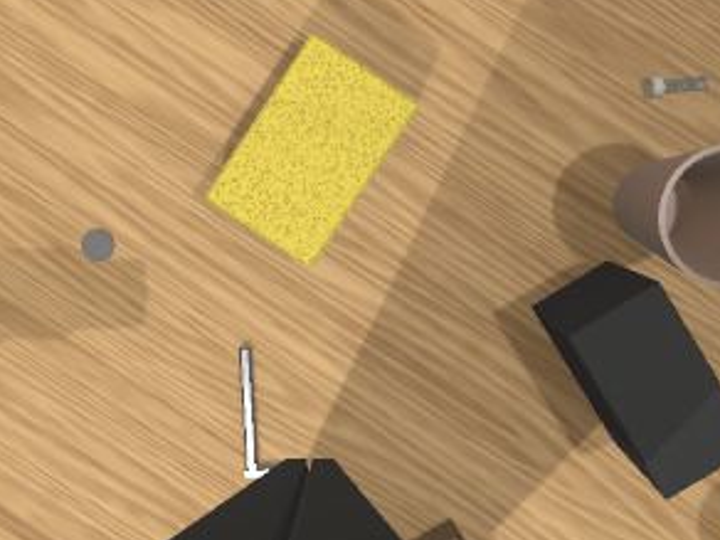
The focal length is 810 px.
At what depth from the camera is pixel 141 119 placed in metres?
0.456

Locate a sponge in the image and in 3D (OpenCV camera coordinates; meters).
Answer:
[311, 151], at (-0.025, -0.063, 0.423)

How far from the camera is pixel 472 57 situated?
1.485 ft

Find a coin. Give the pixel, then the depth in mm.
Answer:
(97, 245), 464 mm

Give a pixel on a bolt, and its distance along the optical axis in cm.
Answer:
(674, 85), 44.6 cm

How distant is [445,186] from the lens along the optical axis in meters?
0.463

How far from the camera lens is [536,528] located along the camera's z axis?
492 mm

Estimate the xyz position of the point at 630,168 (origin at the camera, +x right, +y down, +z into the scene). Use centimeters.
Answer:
(15.4, -5.9, 46.2)

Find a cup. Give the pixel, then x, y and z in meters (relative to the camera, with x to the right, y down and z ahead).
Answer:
(716, 213), at (0.191, -0.032, 0.438)

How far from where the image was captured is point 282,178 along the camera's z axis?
42.5cm

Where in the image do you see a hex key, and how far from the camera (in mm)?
[250, 415], 475 mm

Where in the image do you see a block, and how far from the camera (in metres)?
(644,376), 0.396 metres

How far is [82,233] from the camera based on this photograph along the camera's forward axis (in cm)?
46.5

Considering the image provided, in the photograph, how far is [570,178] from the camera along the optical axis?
463 mm

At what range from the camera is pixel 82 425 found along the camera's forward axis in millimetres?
481
